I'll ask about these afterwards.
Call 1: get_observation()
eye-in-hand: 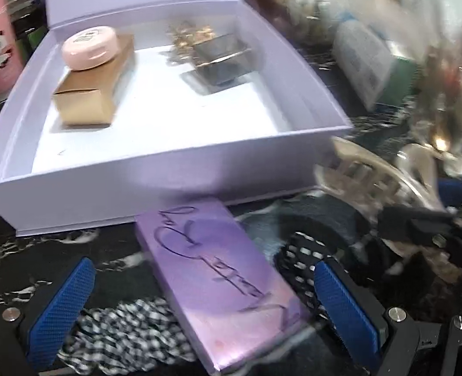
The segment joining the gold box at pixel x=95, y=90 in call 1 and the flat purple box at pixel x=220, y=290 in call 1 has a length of 6 inches.
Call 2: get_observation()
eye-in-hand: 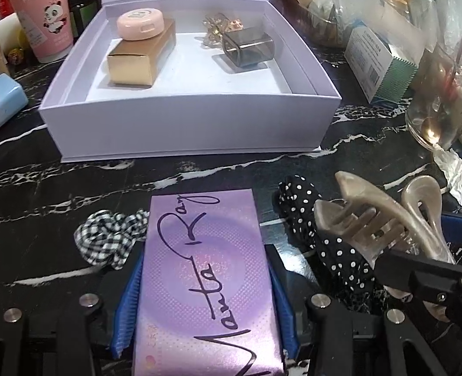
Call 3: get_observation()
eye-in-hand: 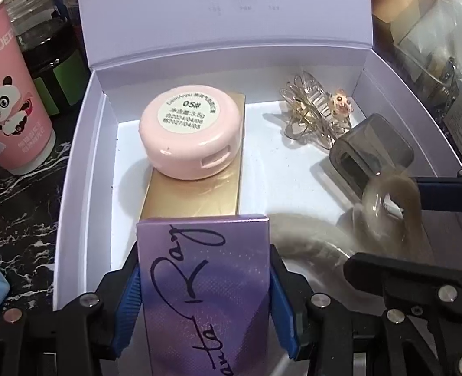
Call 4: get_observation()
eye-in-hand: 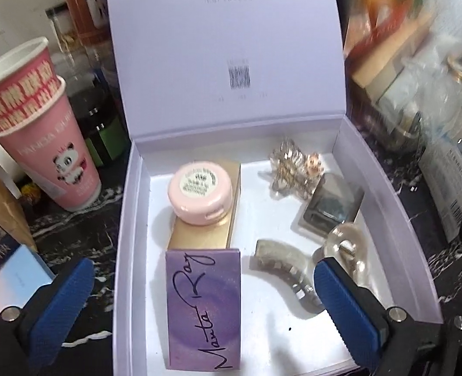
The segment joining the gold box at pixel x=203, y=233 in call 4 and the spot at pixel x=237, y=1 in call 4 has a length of 8 inches.
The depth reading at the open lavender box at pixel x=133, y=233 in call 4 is 8 inches.
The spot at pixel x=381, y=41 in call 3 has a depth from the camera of 9 inches.
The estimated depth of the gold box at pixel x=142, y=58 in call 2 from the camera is 9 inches.
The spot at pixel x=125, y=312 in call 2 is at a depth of 3 inches.
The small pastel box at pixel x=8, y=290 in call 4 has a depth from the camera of 7 inches.
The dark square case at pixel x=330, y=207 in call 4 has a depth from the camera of 9 inches.
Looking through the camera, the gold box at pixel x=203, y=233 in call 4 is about 8 inches away.
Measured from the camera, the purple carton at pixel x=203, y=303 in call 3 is 4 inches away.
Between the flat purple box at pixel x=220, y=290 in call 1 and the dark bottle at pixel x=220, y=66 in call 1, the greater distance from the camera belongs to the dark bottle.
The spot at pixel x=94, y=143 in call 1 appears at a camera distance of 7 inches.
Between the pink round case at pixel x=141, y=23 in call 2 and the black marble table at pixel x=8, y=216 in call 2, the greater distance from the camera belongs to the pink round case.
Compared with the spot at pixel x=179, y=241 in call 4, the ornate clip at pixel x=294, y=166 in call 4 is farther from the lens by 2 inches.
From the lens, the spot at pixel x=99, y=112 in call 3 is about 6 inches away.
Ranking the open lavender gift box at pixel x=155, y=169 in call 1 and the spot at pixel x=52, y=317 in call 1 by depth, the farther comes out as the open lavender gift box at pixel x=155, y=169 in call 1.
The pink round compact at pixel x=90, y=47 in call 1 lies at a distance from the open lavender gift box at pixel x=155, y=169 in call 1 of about 5 inches.
